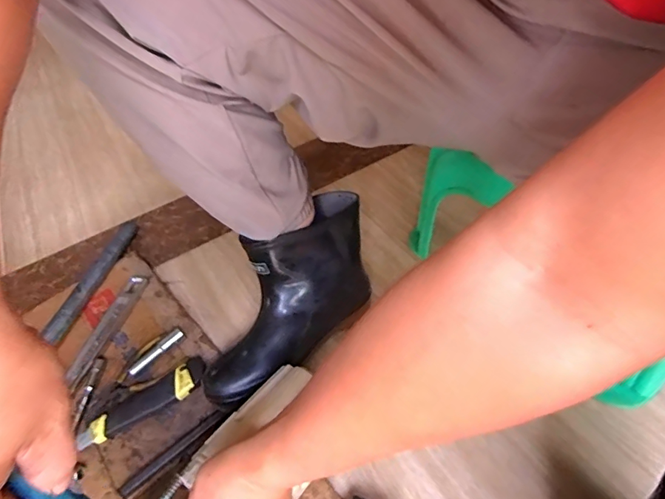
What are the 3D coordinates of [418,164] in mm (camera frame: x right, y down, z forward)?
(154, -151, 787)

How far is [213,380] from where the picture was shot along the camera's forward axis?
0.497 m

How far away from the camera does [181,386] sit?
53.6cm

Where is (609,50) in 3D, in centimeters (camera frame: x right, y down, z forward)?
(15.4, -11.0, 24.5)

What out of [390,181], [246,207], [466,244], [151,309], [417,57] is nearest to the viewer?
[466,244]

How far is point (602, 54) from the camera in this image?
247mm

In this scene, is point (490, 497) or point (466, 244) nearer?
point (466, 244)

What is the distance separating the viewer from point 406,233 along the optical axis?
73.3cm

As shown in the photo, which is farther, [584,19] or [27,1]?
[584,19]

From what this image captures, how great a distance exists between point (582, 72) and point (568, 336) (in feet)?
0.545

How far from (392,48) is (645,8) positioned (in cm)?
15.7

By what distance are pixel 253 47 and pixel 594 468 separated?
54.4cm

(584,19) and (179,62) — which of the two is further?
(179,62)

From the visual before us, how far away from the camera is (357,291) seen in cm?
57.0

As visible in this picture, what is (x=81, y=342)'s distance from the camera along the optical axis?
63.2 cm

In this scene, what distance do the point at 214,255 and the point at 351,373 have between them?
51.7 cm

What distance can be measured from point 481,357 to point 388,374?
0.163 ft

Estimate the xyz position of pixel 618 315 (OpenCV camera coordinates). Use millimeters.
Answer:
(104, 24, 161)

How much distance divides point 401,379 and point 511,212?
9.5 centimetres

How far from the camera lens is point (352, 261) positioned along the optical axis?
0.547 m

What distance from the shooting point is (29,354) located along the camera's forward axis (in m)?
0.207

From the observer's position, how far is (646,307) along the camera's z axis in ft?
0.505

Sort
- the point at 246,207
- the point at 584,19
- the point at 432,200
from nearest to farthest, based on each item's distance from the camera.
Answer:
the point at 584,19
the point at 246,207
the point at 432,200
